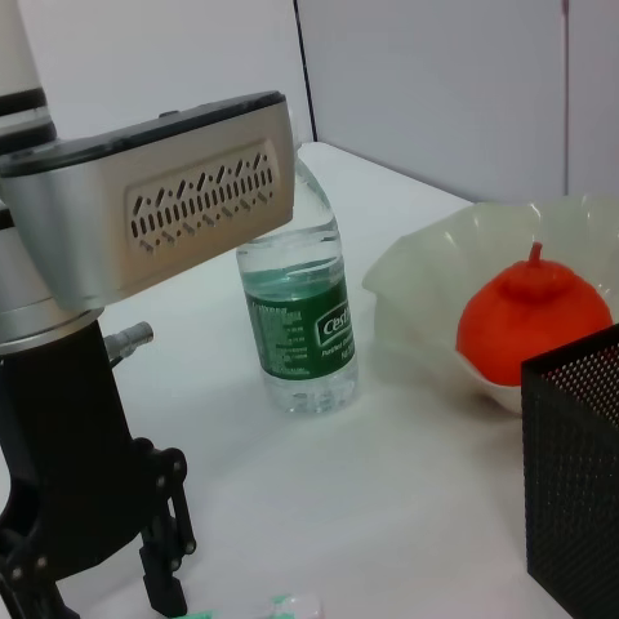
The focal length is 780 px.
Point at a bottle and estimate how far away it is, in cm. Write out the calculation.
Pixel: (293, 277)
Endpoints: (246, 294), (344, 280)
Apparent size = √((344 - 246)² + (294 - 280)²) = 99 px
True size ≈ 5.6 cm
Depth = focal length × true size / apparent size = 780 × 5.6 / 99 = 44.1 cm
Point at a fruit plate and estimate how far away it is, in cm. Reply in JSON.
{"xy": [424, 277], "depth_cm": 51.4}
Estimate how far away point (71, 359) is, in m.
0.270
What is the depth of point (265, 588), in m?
0.364
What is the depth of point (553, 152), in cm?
58.9
